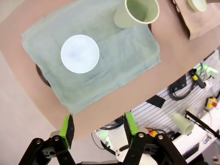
[request] Tell me the distance between the camera and the blue bowl at (80, 53). Use centimetres. Round it. Return JSON.
[reply] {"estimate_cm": 36}
[request] Let's figure out how wide the blue bowl at (80, 53) is. Use centimetres. Round it. Return JSON.
[reply] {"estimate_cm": 12}
